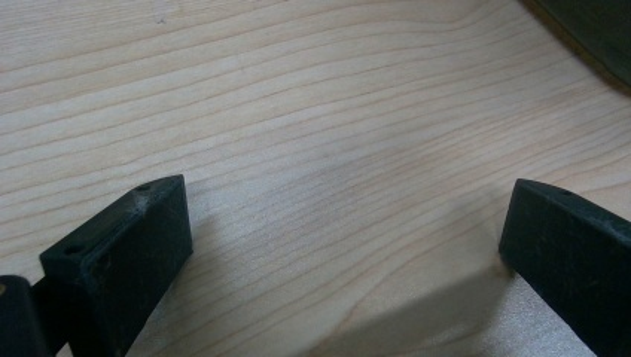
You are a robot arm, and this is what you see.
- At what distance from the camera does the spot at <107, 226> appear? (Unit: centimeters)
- Roughly 6.3 cm from the viewpoint.
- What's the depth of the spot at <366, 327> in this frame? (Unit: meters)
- About 0.088 m.
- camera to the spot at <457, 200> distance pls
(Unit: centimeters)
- It's roughly 10.4 cm from the lens.
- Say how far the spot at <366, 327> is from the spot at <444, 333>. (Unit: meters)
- That's roughly 0.021 m.
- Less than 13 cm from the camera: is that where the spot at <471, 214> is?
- yes
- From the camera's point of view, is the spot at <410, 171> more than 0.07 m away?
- yes
